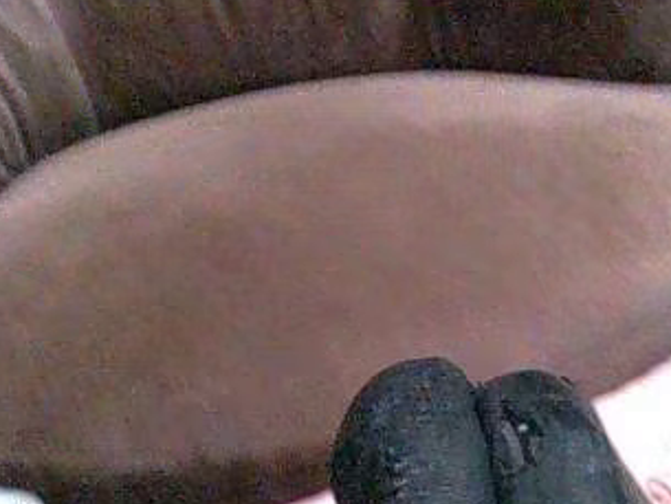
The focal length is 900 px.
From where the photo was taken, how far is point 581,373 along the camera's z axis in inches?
18.11

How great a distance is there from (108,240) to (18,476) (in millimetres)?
152

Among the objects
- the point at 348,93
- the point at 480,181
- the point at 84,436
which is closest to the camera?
the point at 84,436

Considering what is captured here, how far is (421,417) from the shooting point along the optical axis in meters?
0.07

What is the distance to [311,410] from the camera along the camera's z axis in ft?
1.44

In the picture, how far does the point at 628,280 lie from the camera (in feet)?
1.61

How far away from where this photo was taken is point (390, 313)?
468 mm

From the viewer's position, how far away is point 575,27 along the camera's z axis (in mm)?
826

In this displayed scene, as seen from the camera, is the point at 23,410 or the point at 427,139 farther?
the point at 427,139

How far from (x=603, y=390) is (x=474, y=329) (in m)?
0.08

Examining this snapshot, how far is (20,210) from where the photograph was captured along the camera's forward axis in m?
0.63

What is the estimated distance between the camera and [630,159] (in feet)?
1.91

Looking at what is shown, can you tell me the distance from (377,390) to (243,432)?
365 millimetres

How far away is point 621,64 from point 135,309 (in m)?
0.53

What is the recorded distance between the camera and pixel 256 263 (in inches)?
19.82

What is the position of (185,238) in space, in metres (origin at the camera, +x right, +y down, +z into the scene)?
(-0.085, -0.006, 0.528)

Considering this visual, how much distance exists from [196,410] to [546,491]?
0.39 meters

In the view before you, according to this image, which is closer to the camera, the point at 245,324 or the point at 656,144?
the point at 245,324

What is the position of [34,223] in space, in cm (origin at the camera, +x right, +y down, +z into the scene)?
(-19.0, -1.7, 59.0)

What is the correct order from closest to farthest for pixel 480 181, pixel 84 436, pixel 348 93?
pixel 84 436 < pixel 480 181 < pixel 348 93

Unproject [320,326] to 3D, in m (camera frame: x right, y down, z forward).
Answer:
(-0.008, 0.039, 0.464)

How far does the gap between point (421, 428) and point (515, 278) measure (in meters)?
0.42
